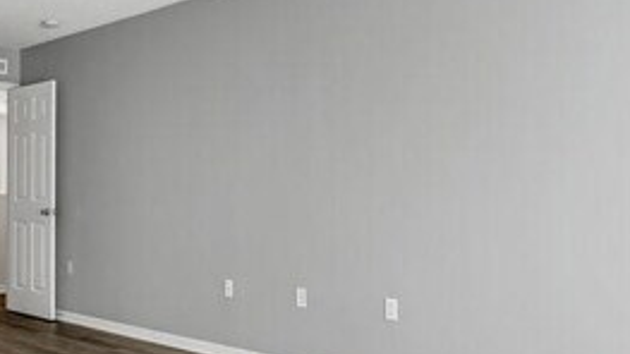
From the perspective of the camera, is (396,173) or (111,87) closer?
(396,173)

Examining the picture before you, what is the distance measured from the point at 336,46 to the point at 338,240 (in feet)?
4.01

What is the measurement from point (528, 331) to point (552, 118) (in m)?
1.08

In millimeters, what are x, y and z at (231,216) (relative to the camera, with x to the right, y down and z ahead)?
(-625, 289, 5389)

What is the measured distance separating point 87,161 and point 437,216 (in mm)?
3509

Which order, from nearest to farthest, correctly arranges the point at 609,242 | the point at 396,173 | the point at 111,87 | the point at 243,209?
the point at 609,242 < the point at 396,173 < the point at 243,209 < the point at 111,87

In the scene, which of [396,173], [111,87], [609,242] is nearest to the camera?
[609,242]

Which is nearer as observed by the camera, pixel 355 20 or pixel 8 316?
pixel 355 20

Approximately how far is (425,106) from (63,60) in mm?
3885

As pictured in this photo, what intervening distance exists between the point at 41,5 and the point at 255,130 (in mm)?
2029

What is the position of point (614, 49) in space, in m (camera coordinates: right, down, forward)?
(1.38, -0.60, 3.77)

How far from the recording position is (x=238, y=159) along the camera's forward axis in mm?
5349

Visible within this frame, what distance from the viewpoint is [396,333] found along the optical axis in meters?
4.44

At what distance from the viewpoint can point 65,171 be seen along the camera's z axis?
6686mm

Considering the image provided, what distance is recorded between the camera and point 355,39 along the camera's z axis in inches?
185

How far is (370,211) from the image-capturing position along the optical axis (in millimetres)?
4606

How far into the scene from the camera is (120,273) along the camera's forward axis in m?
6.14

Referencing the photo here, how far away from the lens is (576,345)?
12.5 feet

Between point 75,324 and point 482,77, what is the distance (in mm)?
4241

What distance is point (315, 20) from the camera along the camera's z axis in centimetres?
491

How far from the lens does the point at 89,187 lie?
21.2 ft

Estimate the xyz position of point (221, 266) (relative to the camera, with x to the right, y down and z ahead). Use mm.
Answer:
(-699, 661, 5419)

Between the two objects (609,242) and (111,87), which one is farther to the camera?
(111,87)
